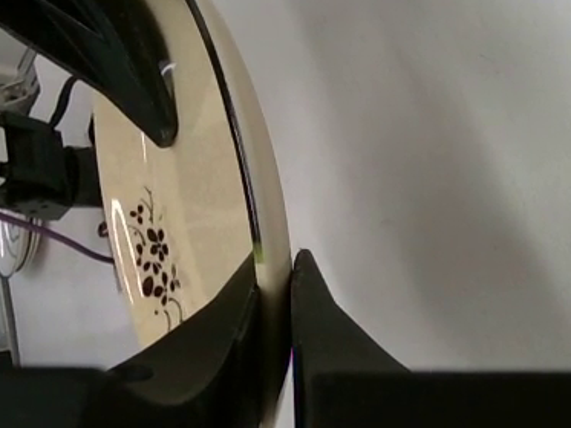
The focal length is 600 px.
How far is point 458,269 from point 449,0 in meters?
0.156

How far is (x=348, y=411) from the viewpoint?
0.032 meters

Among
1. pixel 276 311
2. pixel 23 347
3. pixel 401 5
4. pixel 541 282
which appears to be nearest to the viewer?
pixel 276 311

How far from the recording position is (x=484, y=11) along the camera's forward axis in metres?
0.324

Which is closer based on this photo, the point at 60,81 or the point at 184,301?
the point at 184,301

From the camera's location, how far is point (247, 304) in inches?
4.14

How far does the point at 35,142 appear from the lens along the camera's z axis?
21.32 inches

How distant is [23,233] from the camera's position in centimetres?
82.3

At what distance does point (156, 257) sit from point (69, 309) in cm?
58.4

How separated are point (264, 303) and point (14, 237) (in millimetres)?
814

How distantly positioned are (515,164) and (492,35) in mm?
73

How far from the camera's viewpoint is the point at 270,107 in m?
0.467

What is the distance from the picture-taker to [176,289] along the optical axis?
220 mm

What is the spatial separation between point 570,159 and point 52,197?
443 millimetres

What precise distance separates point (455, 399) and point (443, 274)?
32.6cm

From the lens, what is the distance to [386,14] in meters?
0.378

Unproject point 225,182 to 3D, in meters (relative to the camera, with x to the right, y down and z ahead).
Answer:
(-0.017, -0.009, 0.177)

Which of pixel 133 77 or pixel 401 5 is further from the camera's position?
pixel 401 5

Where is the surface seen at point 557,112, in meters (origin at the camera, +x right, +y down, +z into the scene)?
(0.137, -0.051, 0.294)

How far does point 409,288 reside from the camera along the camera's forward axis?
0.365 meters

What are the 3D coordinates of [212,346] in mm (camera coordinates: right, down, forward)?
(-10, 19, 86)

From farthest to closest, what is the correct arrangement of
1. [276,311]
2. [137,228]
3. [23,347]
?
1. [23,347]
2. [137,228]
3. [276,311]

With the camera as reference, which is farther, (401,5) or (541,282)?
(401,5)
